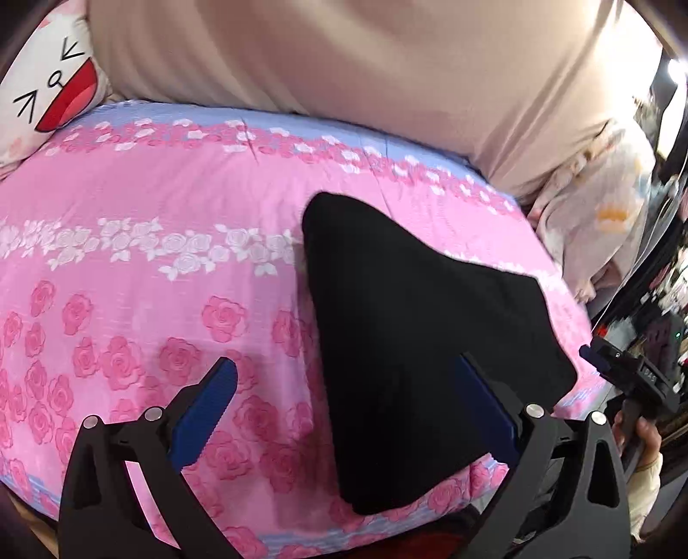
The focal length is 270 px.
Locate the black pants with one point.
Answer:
(412, 326)

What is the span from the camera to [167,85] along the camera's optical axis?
35.4cm

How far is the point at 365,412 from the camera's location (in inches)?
6.23

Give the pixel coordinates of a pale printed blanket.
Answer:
(602,214)

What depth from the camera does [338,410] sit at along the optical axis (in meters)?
0.17

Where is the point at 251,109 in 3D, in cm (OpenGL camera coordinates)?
(-20.0, 37.7, -46.9)

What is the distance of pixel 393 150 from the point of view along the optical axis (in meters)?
0.55

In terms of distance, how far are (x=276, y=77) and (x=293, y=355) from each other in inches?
19.77

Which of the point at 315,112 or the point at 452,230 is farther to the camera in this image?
the point at 315,112

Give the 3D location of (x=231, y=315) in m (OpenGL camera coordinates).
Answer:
(-0.088, -0.028, -0.196)

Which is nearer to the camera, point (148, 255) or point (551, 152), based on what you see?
point (148, 255)

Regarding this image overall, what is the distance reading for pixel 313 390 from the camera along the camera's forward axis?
0.599 ft

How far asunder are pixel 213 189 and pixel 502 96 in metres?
0.62

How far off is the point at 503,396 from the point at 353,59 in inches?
20.24

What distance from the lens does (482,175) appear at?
26.58 inches

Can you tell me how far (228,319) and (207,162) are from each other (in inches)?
9.84

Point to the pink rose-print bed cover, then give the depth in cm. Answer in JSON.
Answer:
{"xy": [150, 257], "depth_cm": 19.6}

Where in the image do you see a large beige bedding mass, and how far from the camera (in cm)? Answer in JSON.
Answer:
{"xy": [344, 56], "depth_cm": 34.1}

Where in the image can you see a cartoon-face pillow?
(47, 81)

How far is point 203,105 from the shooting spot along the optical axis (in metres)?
0.43

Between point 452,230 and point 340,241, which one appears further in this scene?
point 452,230

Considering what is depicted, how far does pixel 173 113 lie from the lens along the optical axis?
38.0cm
